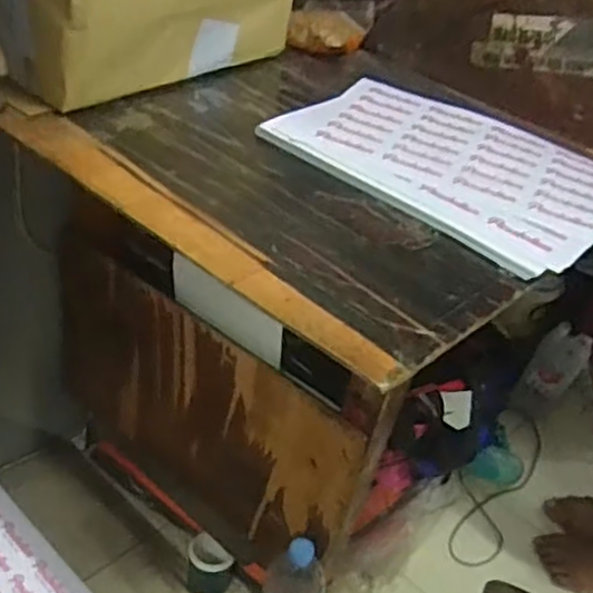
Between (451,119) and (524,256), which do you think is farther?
(451,119)

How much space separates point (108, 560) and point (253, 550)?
274 millimetres

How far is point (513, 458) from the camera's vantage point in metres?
1.524

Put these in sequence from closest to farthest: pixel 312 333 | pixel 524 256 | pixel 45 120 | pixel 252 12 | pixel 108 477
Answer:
pixel 312 333
pixel 524 256
pixel 45 120
pixel 252 12
pixel 108 477

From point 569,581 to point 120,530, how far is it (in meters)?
0.862

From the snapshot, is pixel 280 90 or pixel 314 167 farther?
pixel 280 90

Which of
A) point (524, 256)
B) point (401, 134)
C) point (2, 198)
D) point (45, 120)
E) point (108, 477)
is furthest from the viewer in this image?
point (108, 477)

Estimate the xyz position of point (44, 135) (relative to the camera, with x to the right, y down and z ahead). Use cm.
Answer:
(-25.6, -15.9, 73.6)

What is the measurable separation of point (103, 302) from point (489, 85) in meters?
0.603

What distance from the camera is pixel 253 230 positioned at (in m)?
0.658

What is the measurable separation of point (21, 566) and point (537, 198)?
70.9 cm

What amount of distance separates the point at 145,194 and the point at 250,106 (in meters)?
0.240

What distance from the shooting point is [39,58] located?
30.02 inches

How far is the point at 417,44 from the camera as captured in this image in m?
1.026

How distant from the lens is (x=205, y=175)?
0.720 meters

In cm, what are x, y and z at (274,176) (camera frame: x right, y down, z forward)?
(-2.5, -11.4, 74.0)

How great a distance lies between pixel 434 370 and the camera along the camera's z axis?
1.038 metres

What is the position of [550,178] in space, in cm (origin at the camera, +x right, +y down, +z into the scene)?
(25.5, -11.4, 79.6)

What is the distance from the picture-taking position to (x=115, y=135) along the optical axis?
76.5 cm

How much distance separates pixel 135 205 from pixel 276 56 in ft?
1.400

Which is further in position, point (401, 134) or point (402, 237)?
point (401, 134)

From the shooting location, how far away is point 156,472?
1198 mm

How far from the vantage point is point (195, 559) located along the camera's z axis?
1120mm
